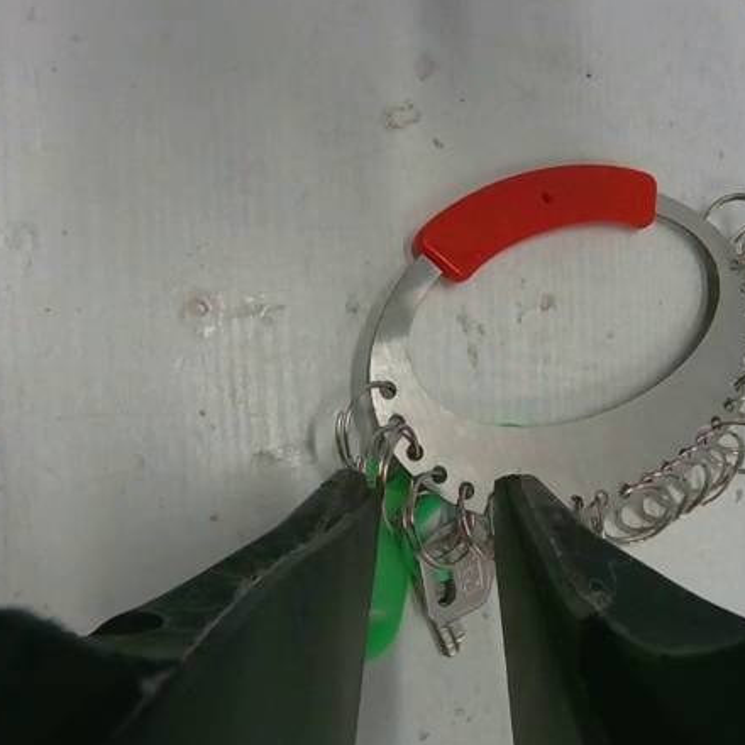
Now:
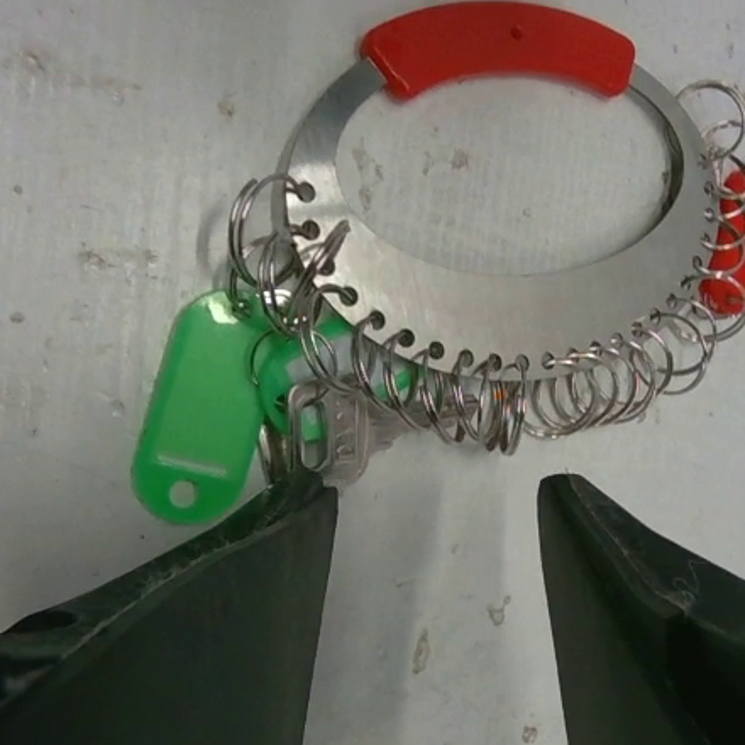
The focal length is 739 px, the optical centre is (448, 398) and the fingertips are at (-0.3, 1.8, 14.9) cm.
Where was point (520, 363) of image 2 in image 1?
[600, 498]
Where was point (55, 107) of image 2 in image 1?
[220, 339]
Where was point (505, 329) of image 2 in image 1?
[581, 470]
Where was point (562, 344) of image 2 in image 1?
[634, 471]
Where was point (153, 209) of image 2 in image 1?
[305, 405]
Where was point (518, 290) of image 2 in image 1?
[588, 431]
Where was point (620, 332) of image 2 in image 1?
[684, 447]
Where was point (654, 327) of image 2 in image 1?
[717, 429]
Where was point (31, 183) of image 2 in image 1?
[211, 406]
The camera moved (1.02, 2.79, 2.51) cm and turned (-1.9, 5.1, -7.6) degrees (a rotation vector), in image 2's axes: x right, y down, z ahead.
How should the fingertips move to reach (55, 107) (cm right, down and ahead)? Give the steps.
Same point in image 1: (220, 339)
Lens distortion: small
Without the rotation = (220, 339) rotated by (1.9, -5.1, 7.6) degrees = (157, 277)
Parallax in y = 277 - 107 = 170 px
Pixels from centre = 277 - 398 = -121 px
Depth = (focal length * move down - pixels from centre * move ahead) / parallax = (739 * 2.79 - (-121) * 2.51) / 170 = (2061.81 - (-303.71)) / 170 = 2365.52 / 170 = 13.9 cm
Right of the camera = (x - centre x) * depth / focal length = (55 - 448) * 13.9 / 739 = -7.4 cm
Down from the camera = (y - centre y) * depth / focal length = (107 - 398) * 13.9 / 739 = -5.5 cm
Offset = (right, down, depth) - fingertips = (-7.4, -5.5, 13.9) - (-0.3, 1.8, 14.9) = (-7.1, -7.3, -1.0) cm
Between the fingers? no
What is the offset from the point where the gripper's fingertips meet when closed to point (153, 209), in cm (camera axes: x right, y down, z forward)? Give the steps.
Same point in image 1: (305, 405)
Lens distortion: small
Without the rotation = (305, 405) rotated by (1.9, -5.1, 7.6) degrees = (237, 357)
Parallax in y = 357 - 209 = 148 px
Pixels from centre = 357 - 398 = -41 px
Depth = (focal length * move down - pixels from centre * move ahead) / parallax = (739 * 2.79 - (-41) * 2.51) / 148 = (2061.81 - (-102.91)) / 148 = 2164.72 / 148 = 14.6 cm
Right of the camera = (x - centre x) * depth / focal length = (153 - 448) * 14.6 / 739 = -5.8 cm
Down from the camera = (y - centre y) * depth / focal length = (209 - 398) * 14.6 / 739 = -3.7 cm
Offset = (right, down, depth) - fingertips = (-5.8, -3.7, 14.6) - (-0.3, 1.8, 14.9) = (-5.5, -5.5, -0.3) cm
Between the fingers? no
